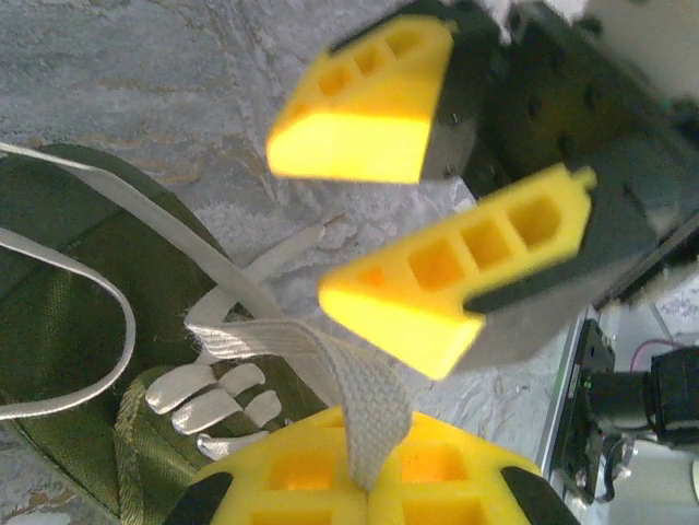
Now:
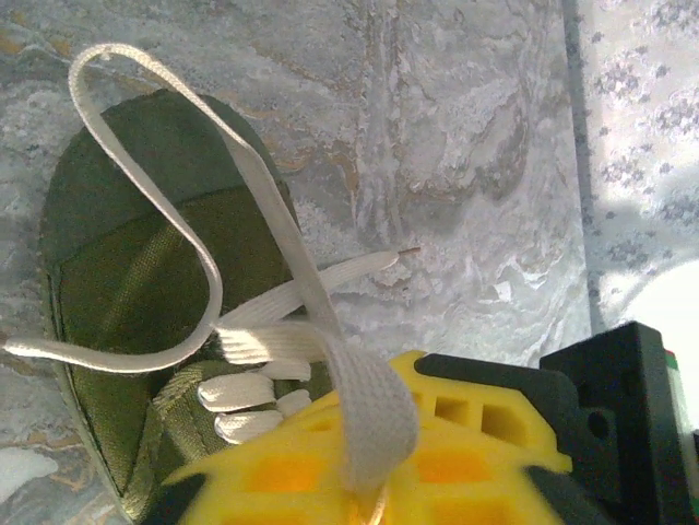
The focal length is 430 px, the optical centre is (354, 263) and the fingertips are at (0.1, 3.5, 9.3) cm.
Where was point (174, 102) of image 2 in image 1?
[23, 164]
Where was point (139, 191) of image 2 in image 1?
[16, 251]
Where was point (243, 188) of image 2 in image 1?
[122, 213]
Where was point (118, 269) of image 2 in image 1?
[27, 324]
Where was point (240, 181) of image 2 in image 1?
[116, 207]
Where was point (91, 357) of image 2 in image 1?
[29, 407]
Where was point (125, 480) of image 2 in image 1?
[116, 504]
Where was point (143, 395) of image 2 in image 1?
[101, 425]
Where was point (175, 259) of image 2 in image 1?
[83, 296]
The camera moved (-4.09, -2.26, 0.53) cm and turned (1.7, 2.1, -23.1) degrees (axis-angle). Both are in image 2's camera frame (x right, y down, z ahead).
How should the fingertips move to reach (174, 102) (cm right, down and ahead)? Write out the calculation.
Match in image 1: (23, 164)
Lens distortion: small
Without the rotation = (23, 164) rotated by (-1.7, -2.1, 23.1) degrees = (66, 48)
Shift in x = 66 − 174 = -108 px
Pixels from centre = 66 − 354 = -288 px
Depth = (focal length × move right − pixels from centre × move ahead) ÷ shift = (430 × (-4.09) − (-288) × 0.53) ÷ (-108) = (-1758.7 − (-152.64)) ÷ (-108) = -1606.06 ÷ (-108) = 14.9 cm
Right of the camera = (x − centre x) × depth ÷ focal length = (174 − 354) × 14.9 ÷ 430 = -6.2 cm
Down from the camera = (y − centre y) × depth ÷ focal length = (102 − 263) × 14.9 ÷ 430 = -5.6 cm
Offset = (right, down, depth) − fingertips = (-6.2, -5.6, 14.9) − (0.1, 3.5, 9.3) = (-6.3, -9.1, 5.6) cm
Would closing now pinch that exact spot? no
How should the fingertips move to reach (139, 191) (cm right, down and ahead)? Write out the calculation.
Match in image 1: (16, 251)
Lens distortion: small
Without the rotation = (16, 251) rotated by (-1.7, -2.1, 23.1) degrees = (22, 125)
Shift in x = 22 − 139 = -117 px
Pixels from centre = 22 − 354 = -332 px
Depth = (focal length × move right − pixels from centre × move ahead) ÷ shift = (430 × (-4.09) − (-332) × 0.53) ÷ (-117) = (-1758.7 − (-175.96)) ÷ (-117) = -1582.74 ÷ (-117) = 13.5 cm
Right of the camera = (x − centre x) × depth ÷ focal length = (139 − 354) × 13.5 ÷ 430 = -6.8 cm
Down from the camera = (y − centre y) × depth ÷ focal length = (191 − 263) × 13.5 ÷ 430 = -2.3 cm
Offset = (right, down, depth) − fingertips = (-6.8, -2.3, 13.5) − (0.1, 3.5, 9.3) = (-6.9, -5.8, 4.2) cm
Would closing now pinch that exact spot? no
